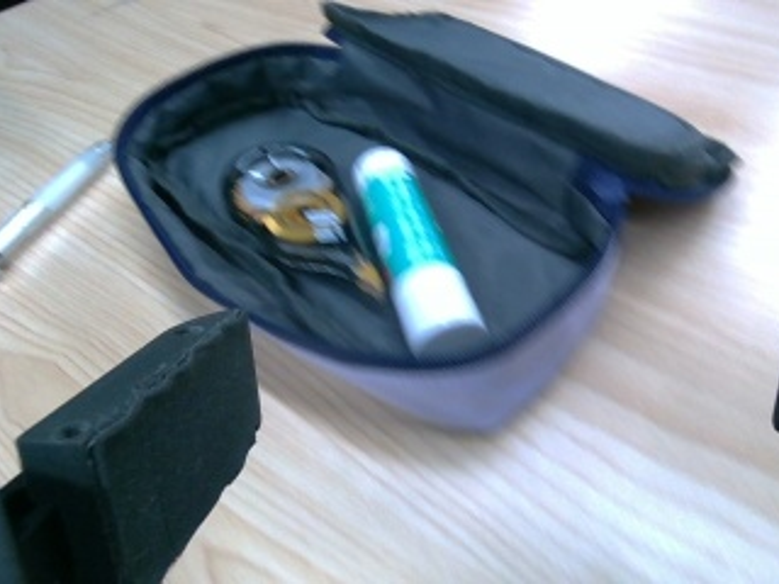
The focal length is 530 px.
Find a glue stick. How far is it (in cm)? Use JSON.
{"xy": [439, 312], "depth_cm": 16.6}
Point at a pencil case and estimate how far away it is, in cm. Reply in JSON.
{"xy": [534, 147], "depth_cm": 21.0}
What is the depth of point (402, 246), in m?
0.185
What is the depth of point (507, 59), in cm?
25.2
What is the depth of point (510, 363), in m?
0.155
